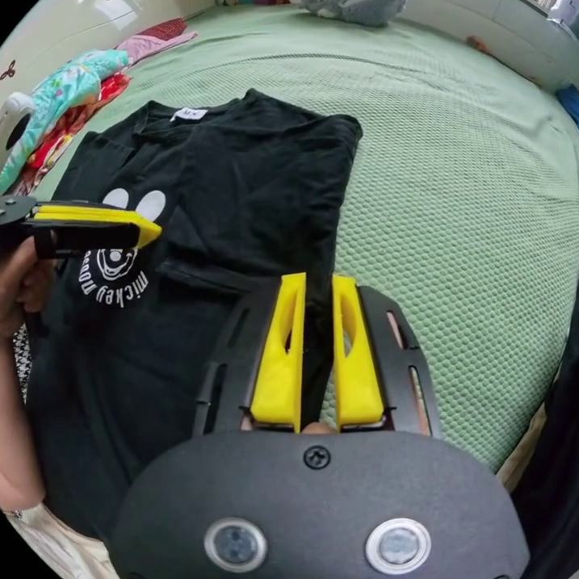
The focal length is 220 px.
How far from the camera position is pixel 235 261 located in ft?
0.66

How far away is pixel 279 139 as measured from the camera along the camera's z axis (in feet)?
0.77

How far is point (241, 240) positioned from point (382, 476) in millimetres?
202

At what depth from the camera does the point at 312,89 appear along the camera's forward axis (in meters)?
0.27

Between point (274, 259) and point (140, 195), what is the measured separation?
216mm

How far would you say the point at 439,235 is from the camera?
0.600ft

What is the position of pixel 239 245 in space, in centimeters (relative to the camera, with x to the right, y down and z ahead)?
(-4.7, -4.0, 20.6)

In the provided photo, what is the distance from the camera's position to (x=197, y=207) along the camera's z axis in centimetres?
22.8

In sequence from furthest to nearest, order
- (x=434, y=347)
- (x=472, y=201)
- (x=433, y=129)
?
(x=433, y=129)
(x=472, y=201)
(x=434, y=347)

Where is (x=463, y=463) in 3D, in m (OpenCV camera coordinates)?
(0.042, 0.045, 0.035)

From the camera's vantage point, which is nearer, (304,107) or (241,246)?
(241,246)

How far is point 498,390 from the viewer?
137 millimetres

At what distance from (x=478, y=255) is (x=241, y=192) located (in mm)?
253

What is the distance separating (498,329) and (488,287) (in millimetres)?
43

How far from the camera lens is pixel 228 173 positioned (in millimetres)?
233

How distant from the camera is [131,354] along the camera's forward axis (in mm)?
198

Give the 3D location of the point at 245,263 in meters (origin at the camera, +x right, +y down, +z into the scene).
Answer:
(-0.040, -0.023, 0.200)

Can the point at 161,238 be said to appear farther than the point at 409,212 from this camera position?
Yes

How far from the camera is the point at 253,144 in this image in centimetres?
24.0

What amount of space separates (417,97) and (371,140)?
175mm

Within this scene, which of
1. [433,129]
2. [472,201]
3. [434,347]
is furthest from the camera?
[433,129]

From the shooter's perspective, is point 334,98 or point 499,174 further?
point 334,98

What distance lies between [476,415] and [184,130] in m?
0.48
